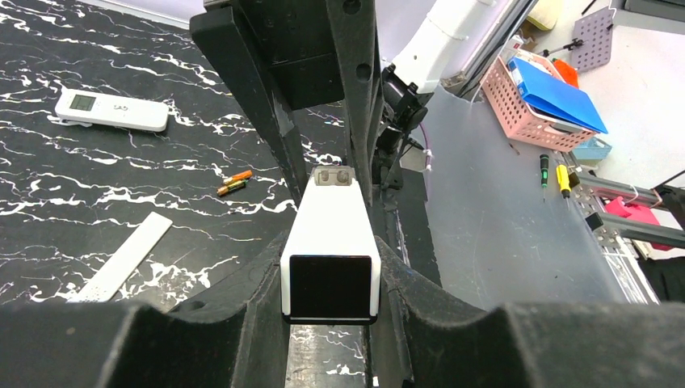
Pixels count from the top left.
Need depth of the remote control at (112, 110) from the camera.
Close to 47.5 centimetres.
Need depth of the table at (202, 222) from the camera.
Close to 44.4 centimetres.
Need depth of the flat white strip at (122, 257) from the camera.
Close to 38.6 centimetres.
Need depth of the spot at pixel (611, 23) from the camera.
Close to 236.2 centimetres.
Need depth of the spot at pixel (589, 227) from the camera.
Close to 70.3 centimetres.
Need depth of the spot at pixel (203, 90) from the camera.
Close to 58.3 centimetres.
